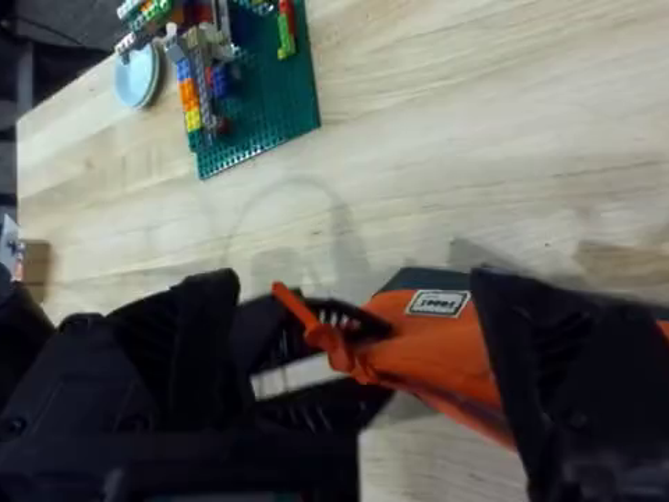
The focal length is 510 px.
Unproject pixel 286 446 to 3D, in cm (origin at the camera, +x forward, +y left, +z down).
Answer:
(10.4, 1.0, 3.9)

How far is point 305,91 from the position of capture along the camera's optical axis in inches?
16.38

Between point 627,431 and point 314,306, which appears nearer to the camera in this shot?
point 627,431

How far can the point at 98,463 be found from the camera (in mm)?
102

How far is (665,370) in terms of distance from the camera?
0.117m

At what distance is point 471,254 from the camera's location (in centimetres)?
32.2

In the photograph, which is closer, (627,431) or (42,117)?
(627,431)

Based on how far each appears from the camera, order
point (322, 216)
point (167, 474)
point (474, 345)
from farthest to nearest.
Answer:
point (322, 216)
point (474, 345)
point (167, 474)

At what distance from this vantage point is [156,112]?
0.566 meters

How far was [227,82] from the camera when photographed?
1.511 feet

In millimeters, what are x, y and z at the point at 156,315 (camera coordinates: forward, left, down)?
(153, 53, 19)

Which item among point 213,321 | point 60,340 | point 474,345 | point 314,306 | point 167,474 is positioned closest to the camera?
point 167,474

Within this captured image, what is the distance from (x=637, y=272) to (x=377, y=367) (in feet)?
0.479

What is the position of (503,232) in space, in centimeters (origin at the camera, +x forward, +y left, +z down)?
(30.9, -10.4, -1.2)

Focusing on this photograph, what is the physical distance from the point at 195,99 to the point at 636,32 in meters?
0.302

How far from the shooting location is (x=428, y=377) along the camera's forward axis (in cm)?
22.6

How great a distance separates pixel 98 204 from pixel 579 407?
2.131 ft

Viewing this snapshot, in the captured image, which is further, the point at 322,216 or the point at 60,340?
the point at 322,216

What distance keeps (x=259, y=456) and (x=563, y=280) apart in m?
0.235

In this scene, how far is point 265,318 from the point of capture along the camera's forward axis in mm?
273

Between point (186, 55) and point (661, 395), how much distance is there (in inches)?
15.42

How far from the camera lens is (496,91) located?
313 mm

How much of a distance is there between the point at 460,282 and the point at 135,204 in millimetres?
426
